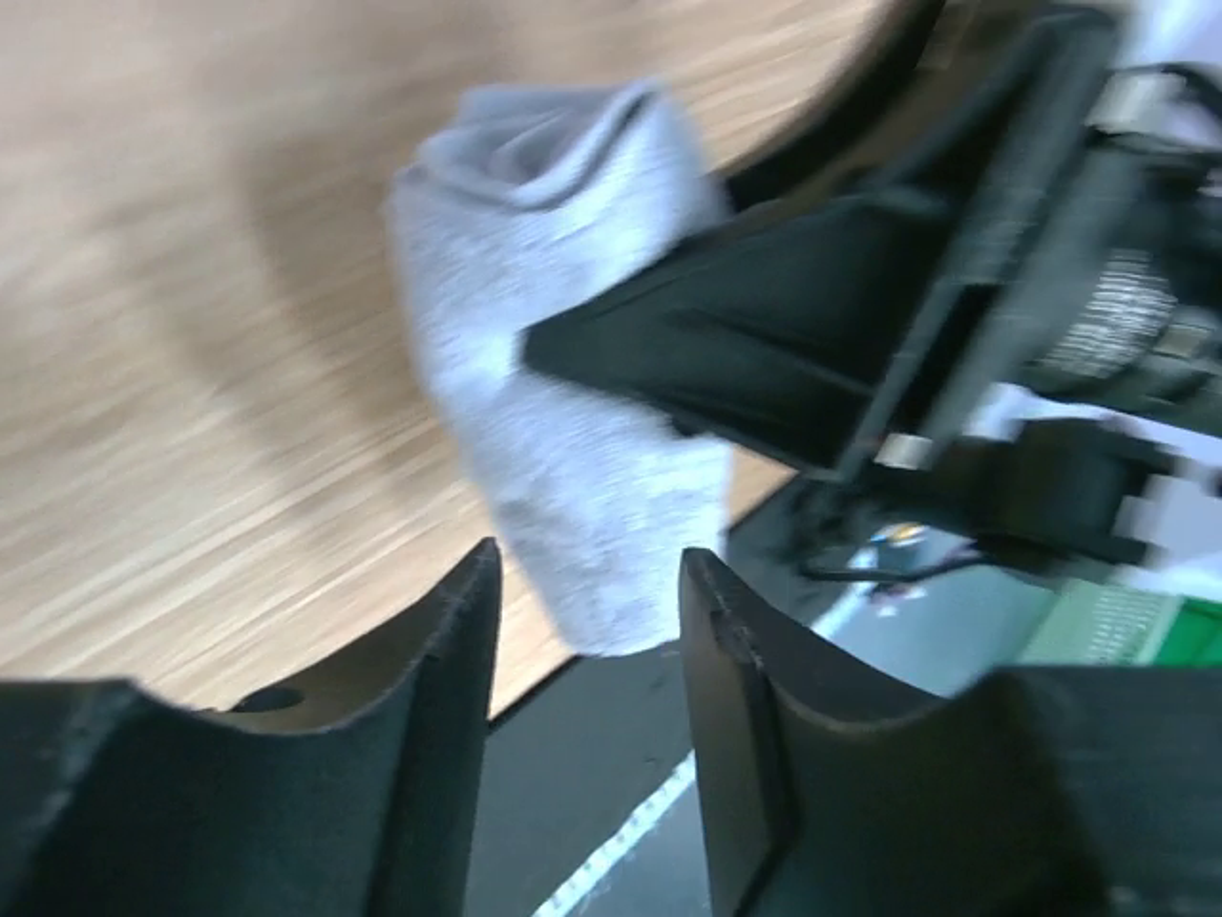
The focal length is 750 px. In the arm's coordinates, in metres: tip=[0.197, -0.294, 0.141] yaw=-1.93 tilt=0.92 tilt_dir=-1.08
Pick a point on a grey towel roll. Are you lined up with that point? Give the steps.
Grey towel roll: pixel (554, 423)
Where the gripper would land if it went straight down: (333, 447)
Offset right in the picture ≈ 0.020 m
Offset up in the picture ≈ 0.019 m
Picture right, in the arm's axes = (cos(yaw), sin(yaw)) = (cos(-1.93), sin(-1.93)) = (-0.352, -0.936)
Picture up, in the arm's axes = (-sin(yaw), cos(yaw)) = (0.936, -0.352)
Move = offset right × picture right + offset up × picture up = 0.020 × (-0.352, -0.936) + 0.019 × (0.936, -0.352) = (0.011, -0.025) m
Goal = tip + move = (0.197, -0.294) + (0.011, -0.025) = (0.208, -0.319) m
Length of the move = √(0.011² + (-0.025)²) = 0.027 m
Lined up (within 0.02 m)? 0.027 ≥ 0.02, so no
